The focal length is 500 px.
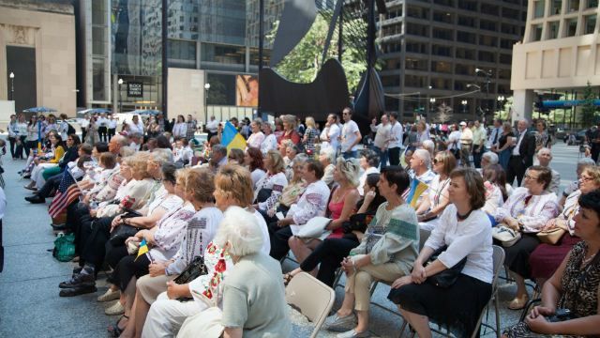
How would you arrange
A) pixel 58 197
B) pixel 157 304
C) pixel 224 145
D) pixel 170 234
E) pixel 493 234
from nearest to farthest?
pixel 157 304, pixel 170 234, pixel 493 234, pixel 58 197, pixel 224 145

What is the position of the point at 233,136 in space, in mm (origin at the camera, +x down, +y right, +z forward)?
(-637, -1303, 9922)

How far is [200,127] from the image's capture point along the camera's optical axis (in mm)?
46125

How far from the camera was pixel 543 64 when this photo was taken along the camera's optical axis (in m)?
50.3

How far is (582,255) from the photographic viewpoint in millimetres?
2971

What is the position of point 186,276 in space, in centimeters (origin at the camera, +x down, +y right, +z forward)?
(71, -76, 335)

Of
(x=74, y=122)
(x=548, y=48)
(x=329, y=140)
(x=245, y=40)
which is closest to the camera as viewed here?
(x=329, y=140)

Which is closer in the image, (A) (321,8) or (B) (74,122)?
(A) (321,8)

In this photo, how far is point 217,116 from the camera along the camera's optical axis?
193 feet

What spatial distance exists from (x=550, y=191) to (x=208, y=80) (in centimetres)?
5690

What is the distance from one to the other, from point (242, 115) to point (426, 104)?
3059 centimetres

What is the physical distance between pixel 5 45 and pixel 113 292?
55.5 metres

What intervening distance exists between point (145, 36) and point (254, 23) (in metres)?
13.2

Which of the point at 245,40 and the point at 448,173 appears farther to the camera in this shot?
the point at 245,40

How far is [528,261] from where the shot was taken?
4480mm

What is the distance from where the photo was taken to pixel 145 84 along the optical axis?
58.3 metres

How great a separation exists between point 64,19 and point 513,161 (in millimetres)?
54229

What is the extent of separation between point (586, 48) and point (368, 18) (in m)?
38.7

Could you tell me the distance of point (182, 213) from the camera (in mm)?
4078

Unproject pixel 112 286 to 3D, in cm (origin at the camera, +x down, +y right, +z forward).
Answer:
(116, -185, 496)

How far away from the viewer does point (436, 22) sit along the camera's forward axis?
77.2m

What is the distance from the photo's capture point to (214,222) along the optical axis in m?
3.54

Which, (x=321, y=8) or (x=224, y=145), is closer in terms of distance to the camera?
(x=224, y=145)
